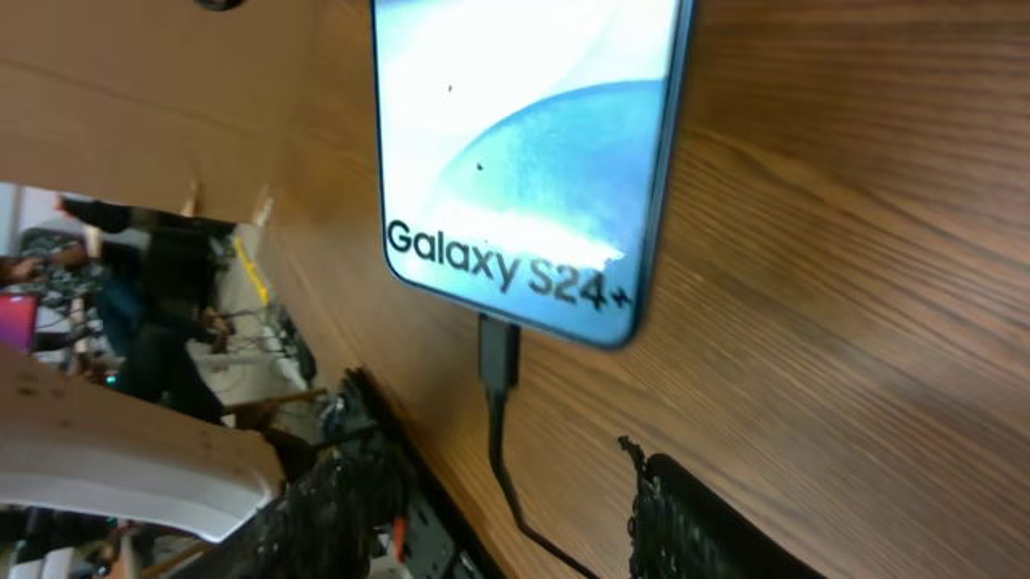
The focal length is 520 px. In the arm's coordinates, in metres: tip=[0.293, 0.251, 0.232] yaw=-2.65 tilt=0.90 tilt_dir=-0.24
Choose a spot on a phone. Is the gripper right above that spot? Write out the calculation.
Phone: at (527, 86)
Where the gripper would land: (830, 400)
Gap right in the image ≈ -0.001 m
Gap up in the image ≈ 0.077 m
Image right, in the arm's axes = (cos(yaw), sin(yaw)) = (cos(-2.65), sin(-2.65)) = (-0.882, -0.472)
Image up, in the arm's axes = (-sin(yaw), cos(yaw)) = (0.472, -0.882)
Move = gap right * image right + gap up * image up = -0.001 * (-0.882, -0.472) + 0.077 * (0.472, -0.882) = (0.037, -0.067) m
Target = tip + move = (0.293, 0.251) + (0.037, -0.067) = (0.330, 0.184) m
Distance to move = sqrt(0.037^2 + (-0.067)^2) = 0.077 m
Lined up (within 0.02 m)? 0.077 >= 0.02, so no
